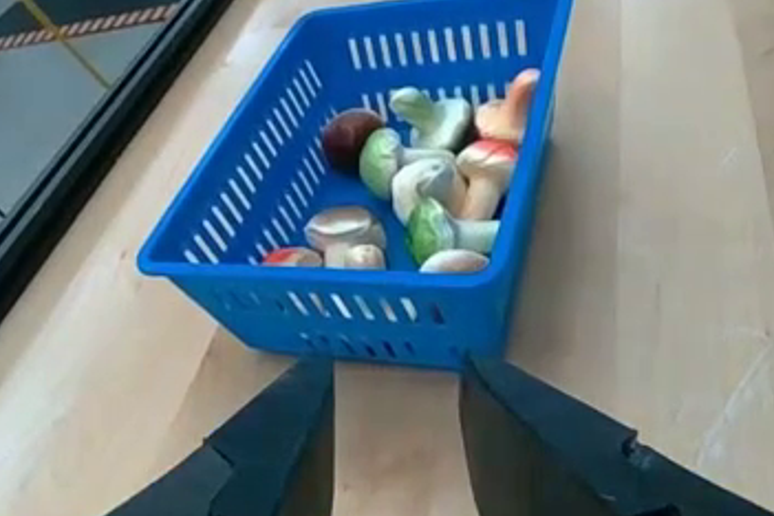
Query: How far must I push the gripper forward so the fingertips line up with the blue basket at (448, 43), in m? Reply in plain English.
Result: Approx. 0.204 metres.
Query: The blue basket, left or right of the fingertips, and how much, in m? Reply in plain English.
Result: 0.033 metres right to line up with the blue basket.
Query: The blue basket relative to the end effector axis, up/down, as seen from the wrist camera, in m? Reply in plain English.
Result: Just 0.043 metres up.
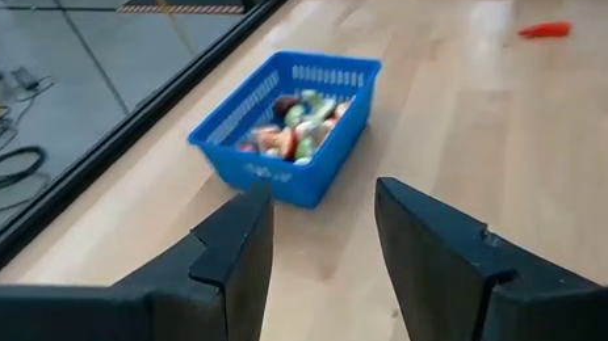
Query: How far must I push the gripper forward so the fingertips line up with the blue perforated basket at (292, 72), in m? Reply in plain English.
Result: Approx. 0.330 metres.
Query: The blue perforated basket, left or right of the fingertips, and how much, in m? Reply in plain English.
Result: 0.005 metres left to line up with the blue perforated basket.
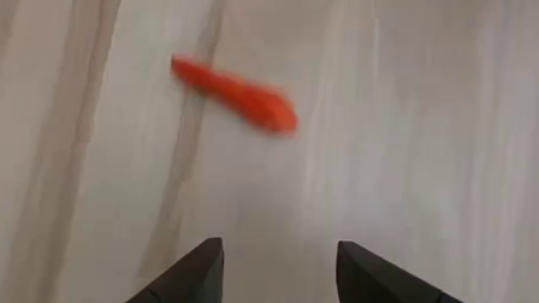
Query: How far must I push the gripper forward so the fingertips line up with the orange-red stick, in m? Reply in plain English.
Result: Approx. 0.065 metres.
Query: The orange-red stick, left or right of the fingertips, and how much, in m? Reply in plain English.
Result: 0.006 metres left to line up with the orange-red stick.
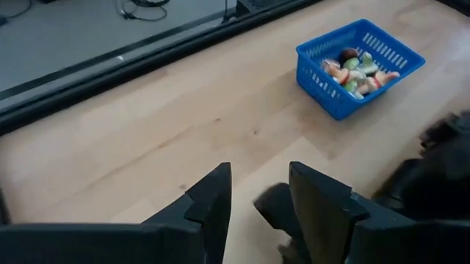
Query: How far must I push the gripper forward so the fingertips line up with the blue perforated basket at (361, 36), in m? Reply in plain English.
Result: Approx. 0.311 metres.
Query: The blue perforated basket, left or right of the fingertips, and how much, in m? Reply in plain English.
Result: 0.187 metres right to line up with the blue perforated basket.
